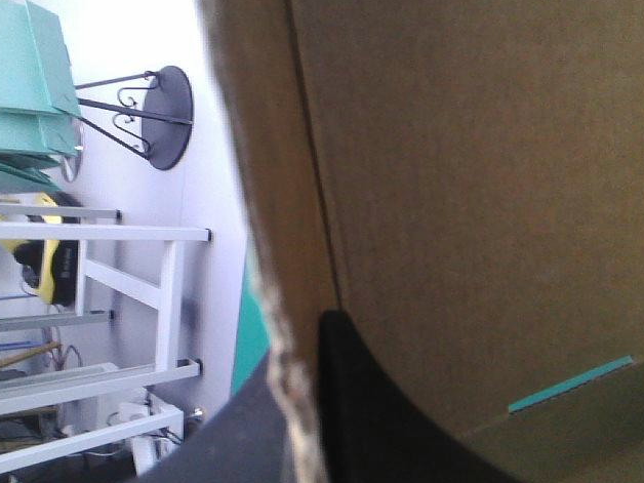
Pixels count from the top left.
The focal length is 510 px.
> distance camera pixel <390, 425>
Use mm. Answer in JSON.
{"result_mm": 74}
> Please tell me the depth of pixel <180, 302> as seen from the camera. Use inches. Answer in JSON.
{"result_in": 91.4}
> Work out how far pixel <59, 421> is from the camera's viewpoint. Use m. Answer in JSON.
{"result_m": 3.652}
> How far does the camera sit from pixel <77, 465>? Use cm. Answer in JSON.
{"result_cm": 205.0}
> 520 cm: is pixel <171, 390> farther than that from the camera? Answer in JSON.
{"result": false}
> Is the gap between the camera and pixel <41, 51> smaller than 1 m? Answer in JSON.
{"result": false}
